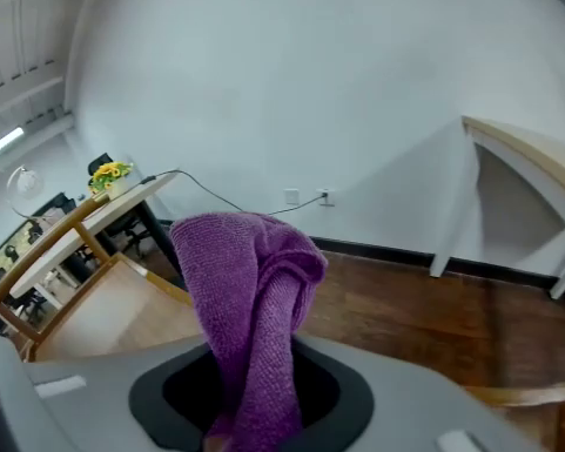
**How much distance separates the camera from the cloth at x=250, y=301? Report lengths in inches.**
Roughly 3 inches from the viewpoint.

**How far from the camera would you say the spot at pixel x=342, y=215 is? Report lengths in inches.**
It's roughly 36 inches from the lens.

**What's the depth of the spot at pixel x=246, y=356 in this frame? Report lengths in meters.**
Somewhere near 0.07 meters.

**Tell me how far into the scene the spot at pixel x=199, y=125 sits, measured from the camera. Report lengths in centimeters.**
Approximately 96 centimeters.

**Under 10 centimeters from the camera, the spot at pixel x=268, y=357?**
yep

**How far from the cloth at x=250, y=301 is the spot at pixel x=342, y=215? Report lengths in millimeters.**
Roughly 896 millimeters in a straight line.

